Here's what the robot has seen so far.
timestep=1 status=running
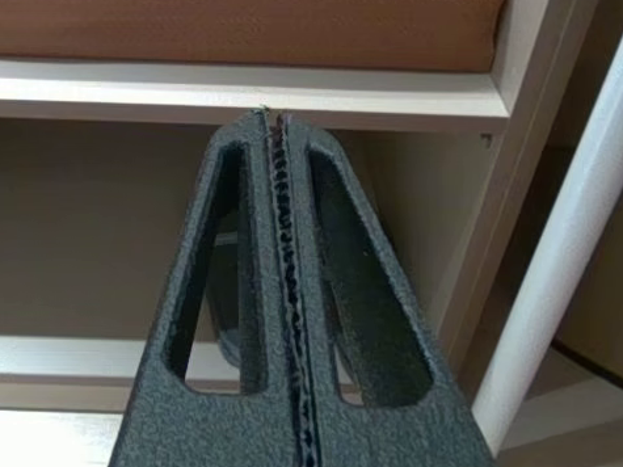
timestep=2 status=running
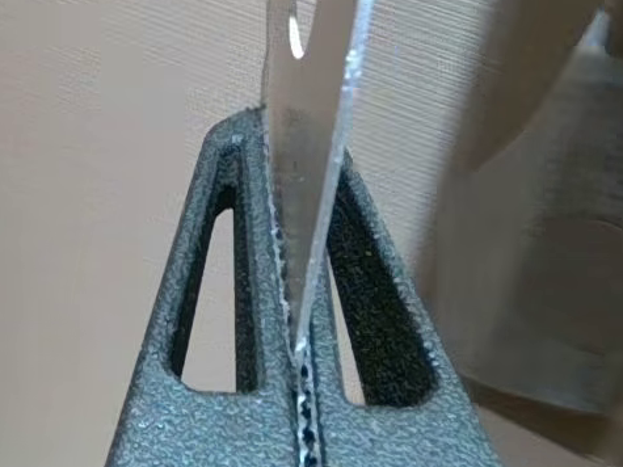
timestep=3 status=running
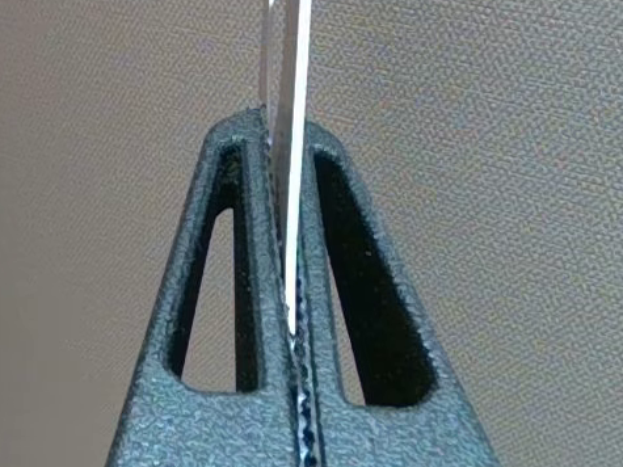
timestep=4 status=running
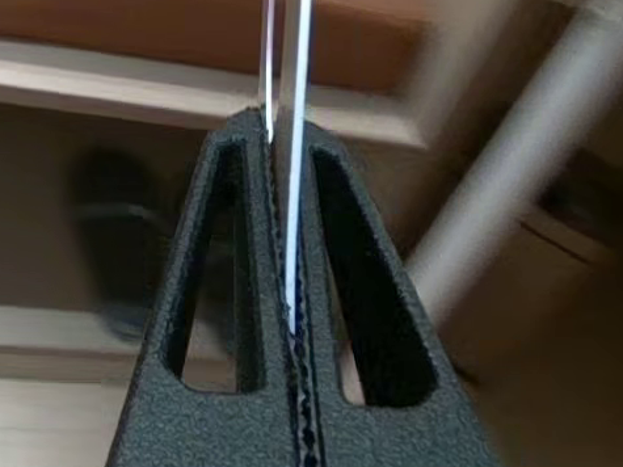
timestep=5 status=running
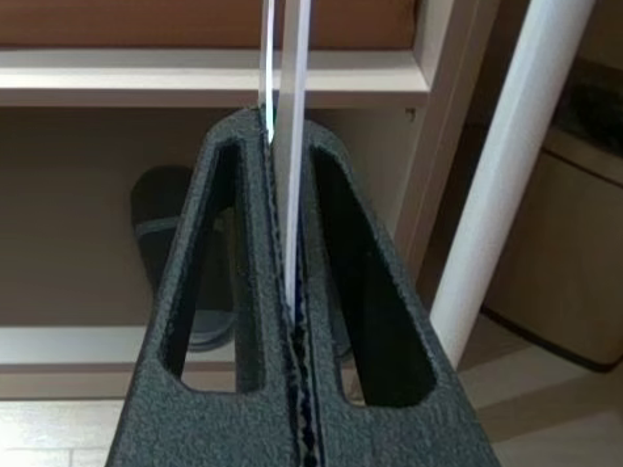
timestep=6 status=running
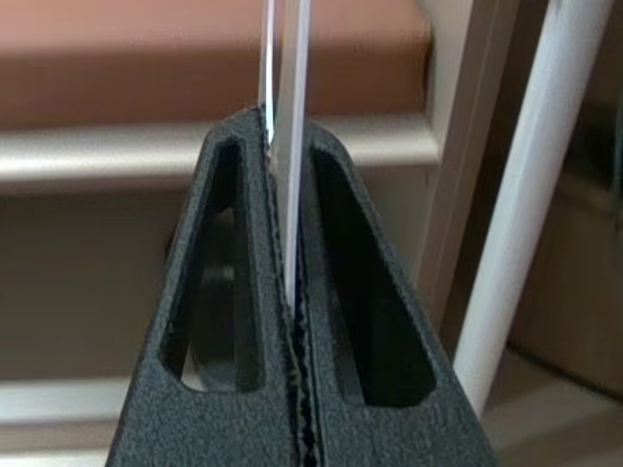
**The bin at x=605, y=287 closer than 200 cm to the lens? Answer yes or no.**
yes

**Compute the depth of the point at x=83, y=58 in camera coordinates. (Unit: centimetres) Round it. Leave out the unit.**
69

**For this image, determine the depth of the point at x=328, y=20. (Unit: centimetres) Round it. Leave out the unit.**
74

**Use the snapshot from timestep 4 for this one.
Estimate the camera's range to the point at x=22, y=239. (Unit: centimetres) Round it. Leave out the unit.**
99

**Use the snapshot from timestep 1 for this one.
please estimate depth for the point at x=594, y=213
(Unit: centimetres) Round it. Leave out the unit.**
66

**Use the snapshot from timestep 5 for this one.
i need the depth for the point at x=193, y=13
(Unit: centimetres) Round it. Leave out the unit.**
68

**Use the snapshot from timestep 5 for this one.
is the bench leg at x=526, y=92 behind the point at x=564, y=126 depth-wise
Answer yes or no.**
no

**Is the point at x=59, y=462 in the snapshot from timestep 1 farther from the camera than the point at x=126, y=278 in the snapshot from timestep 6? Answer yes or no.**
no

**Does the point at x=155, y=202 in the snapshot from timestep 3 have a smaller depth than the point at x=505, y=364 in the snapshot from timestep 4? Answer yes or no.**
yes

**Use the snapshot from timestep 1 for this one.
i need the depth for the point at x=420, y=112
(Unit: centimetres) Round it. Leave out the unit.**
69

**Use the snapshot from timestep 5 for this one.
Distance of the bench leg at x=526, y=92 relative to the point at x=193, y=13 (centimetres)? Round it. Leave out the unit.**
27

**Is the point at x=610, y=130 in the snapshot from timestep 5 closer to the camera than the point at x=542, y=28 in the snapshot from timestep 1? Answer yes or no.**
no

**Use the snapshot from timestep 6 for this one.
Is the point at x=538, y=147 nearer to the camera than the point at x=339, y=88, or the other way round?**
point at x=538, y=147

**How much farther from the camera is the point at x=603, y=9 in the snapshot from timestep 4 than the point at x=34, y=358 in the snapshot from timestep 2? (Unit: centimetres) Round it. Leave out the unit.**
23

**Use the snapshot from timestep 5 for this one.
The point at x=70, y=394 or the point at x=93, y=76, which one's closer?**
point at x=93, y=76

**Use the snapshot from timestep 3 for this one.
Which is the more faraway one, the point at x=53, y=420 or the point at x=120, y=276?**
point at x=53, y=420

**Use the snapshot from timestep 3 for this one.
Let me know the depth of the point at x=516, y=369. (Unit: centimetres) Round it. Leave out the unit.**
23

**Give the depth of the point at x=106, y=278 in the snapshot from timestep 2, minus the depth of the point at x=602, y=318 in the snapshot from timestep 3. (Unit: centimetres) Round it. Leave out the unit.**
10

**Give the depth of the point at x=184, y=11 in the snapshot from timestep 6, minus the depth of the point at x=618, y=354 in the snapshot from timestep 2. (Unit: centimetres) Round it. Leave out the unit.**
53

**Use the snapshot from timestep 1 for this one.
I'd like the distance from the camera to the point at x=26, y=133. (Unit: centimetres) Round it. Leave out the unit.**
116

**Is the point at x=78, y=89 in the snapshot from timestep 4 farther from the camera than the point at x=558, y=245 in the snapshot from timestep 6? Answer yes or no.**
no

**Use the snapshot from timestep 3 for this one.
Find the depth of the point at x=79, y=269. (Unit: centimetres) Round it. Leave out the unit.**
29

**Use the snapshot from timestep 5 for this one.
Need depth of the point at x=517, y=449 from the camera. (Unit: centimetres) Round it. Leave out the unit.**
99

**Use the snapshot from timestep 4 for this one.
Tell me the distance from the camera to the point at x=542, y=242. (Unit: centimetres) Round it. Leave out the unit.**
102

